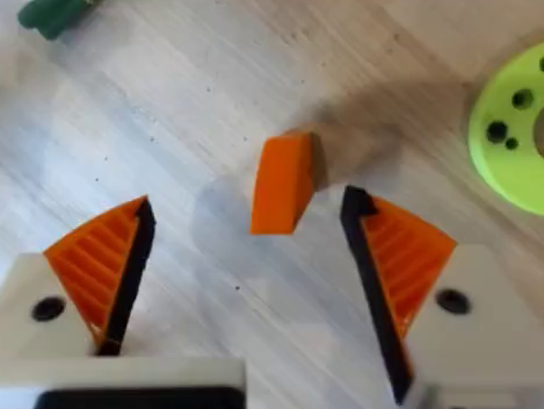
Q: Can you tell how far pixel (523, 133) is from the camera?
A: 22.9 cm
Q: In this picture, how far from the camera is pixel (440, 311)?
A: 14.0 cm
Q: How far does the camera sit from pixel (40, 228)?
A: 31.6 cm
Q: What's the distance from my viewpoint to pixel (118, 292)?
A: 15.5 cm
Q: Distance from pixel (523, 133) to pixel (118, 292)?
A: 21.2 cm
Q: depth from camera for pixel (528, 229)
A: 25.5 cm
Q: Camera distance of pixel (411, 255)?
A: 16.7 cm
